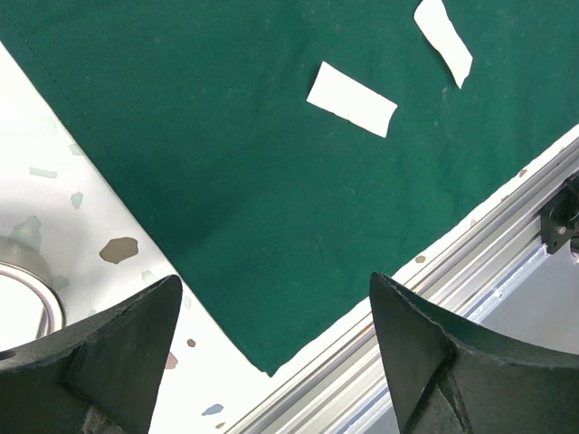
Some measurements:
the depth at the spot at [40, 160]? Roughly is fine. Tell me briefly.
=> Maybe 6 inches.
Between the spot at [435, 146] and the spot at [162, 71], which is nearer the lens? Tell me briefly.
=> The spot at [162, 71], by the look of it.
Camera-to-spot at [427, 164] range? Roughly is fine. Tell me briefly.
=> Depth: 11 inches.
